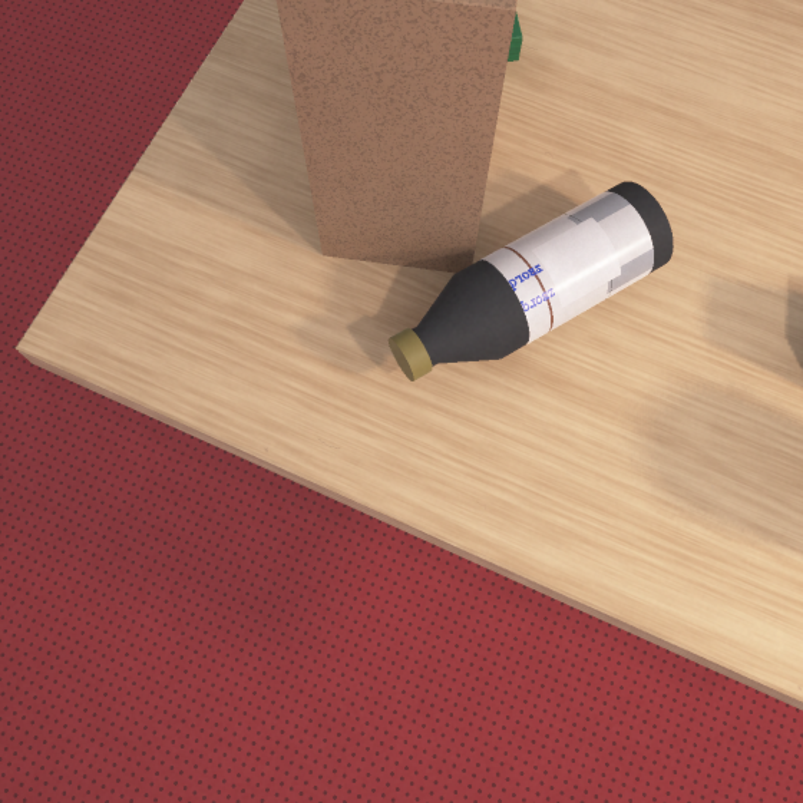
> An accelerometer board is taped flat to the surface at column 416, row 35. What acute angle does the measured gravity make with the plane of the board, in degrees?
Roughly 0°.
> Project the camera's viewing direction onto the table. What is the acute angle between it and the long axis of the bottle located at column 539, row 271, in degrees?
Roughly 59°.
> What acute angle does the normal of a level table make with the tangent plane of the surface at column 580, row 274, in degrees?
Roughly 55°.
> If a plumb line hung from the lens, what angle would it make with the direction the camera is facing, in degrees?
Roughly 19°.
